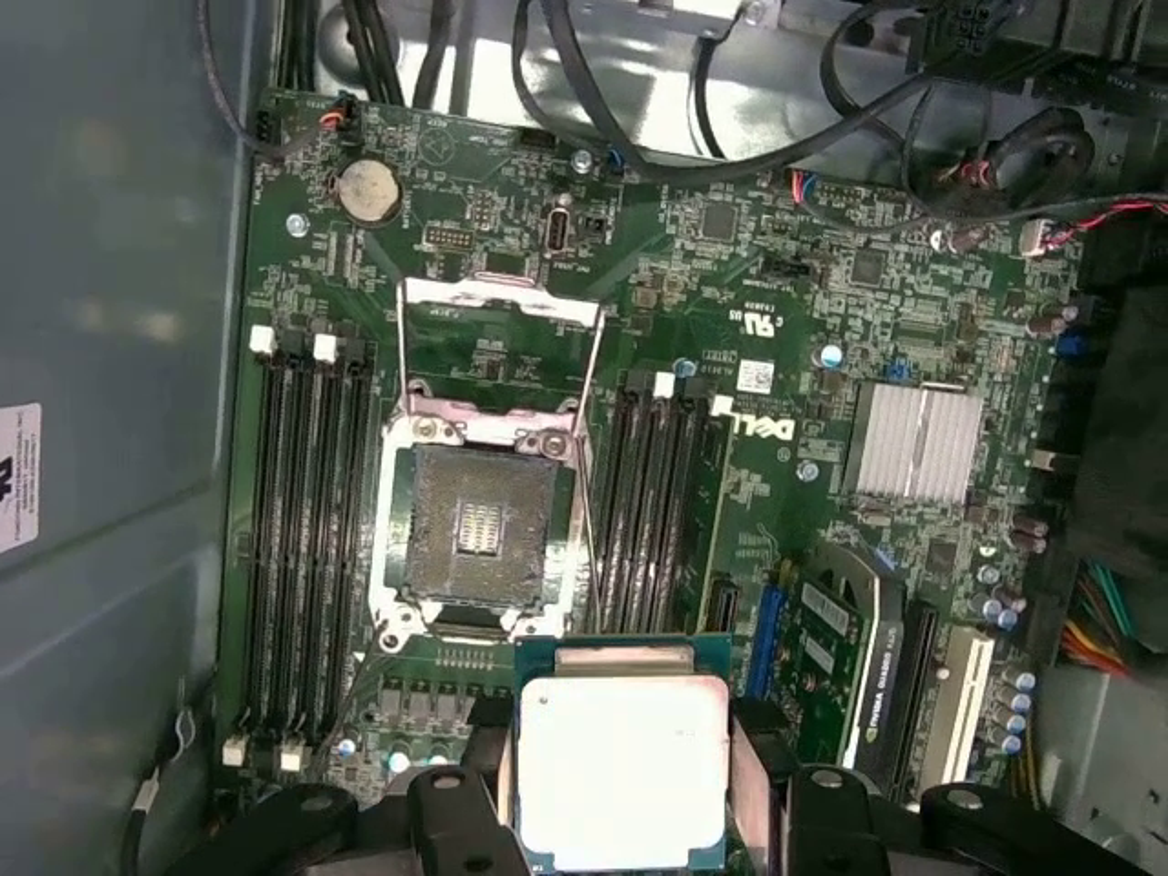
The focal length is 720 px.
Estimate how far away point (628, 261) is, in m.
0.261
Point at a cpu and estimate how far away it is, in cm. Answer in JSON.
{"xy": [623, 769], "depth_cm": 14.3}
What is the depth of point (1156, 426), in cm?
23.2
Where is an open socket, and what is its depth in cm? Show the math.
Pixel: (469, 530)
Edge pixels: (381, 458), (585, 475)
Apparent size = √((585 − 381)² + (475 − 458)²) = 205 px
Physical size ≈ 7.4 cm
Distance = focal length × physical size / apparent size = 720 × 7.4 / 205 = 26.0 cm
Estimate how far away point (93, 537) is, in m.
0.181
